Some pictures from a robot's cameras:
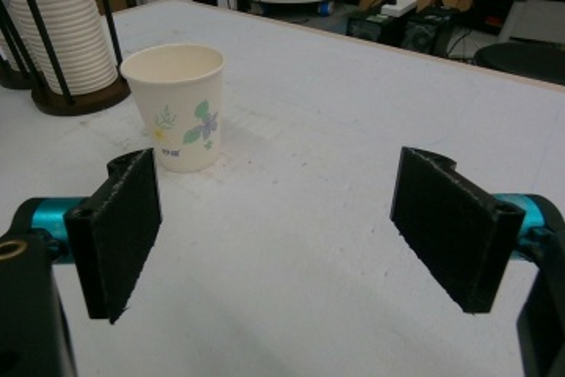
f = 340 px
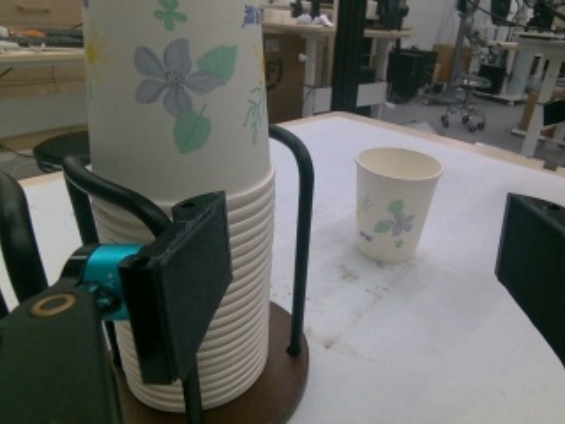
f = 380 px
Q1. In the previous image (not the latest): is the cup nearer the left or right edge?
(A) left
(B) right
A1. A

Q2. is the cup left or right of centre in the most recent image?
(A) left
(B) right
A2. B

